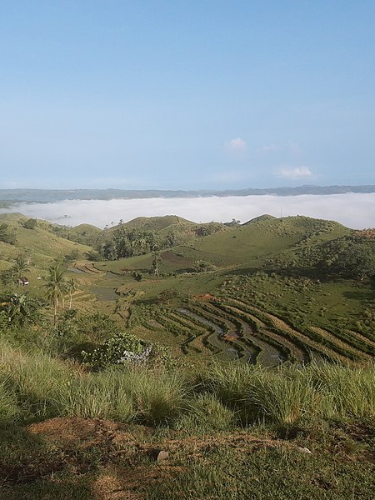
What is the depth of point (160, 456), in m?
3.982
